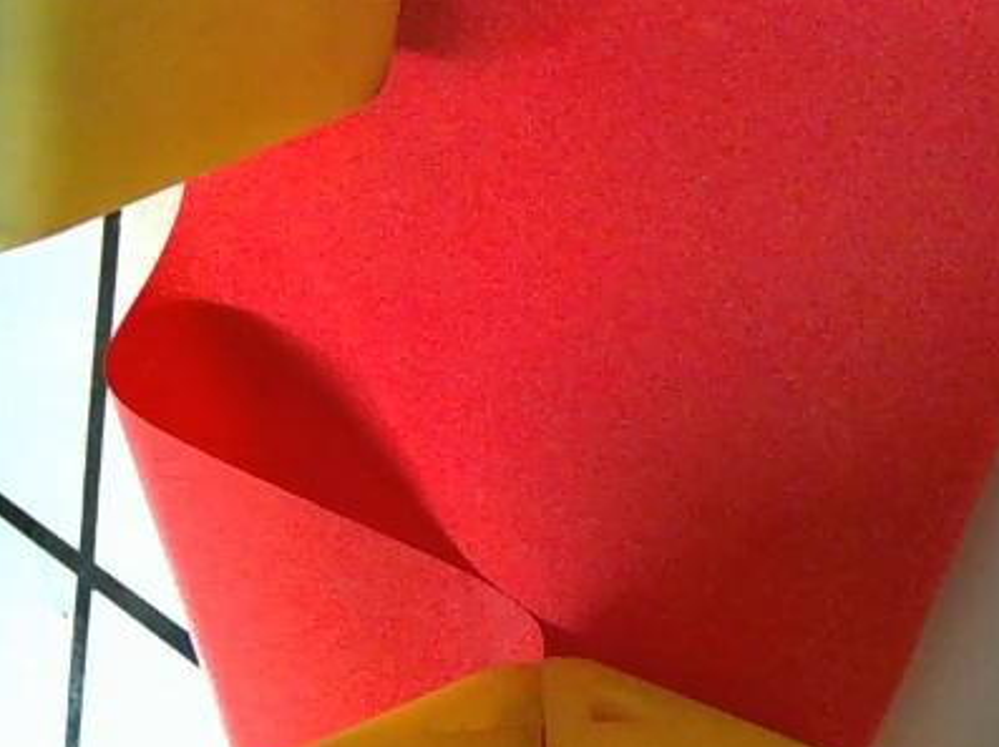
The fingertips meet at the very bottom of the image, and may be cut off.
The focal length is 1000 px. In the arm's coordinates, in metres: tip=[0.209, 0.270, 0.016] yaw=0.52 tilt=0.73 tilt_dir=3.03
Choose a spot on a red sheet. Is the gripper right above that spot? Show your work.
Red sheet: at (617, 348)
Spot straight below the gripper: (579, 691)
Gap right in the picture: about 0.006 m
Gap up in the picture: about 0.035 m
Picture right, in the arm's axes = (cos(yaw), sin(yaw)) = (cos(0.52), sin(0.52)) = (0.868, 0.497)
Picture up, in the arm's axes = (-sin(yaw), cos(yaw)) = (-0.497, 0.868)
Move = gap right * picture right + gap up * picture up = 0.006 * (0.868, 0.497) + 0.035 * (-0.497, 0.868) = (-0.012, 0.033) m
Target = tip + move = (0.209, 0.270) + (-0.012, 0.033) = (0.197, 0.303) m
Length of the move = sqrt((-0.012)^2 + 0.033^2) = 0.035 m
Lined up (within 0.02 m)? 0.035 >= 0.02, so no
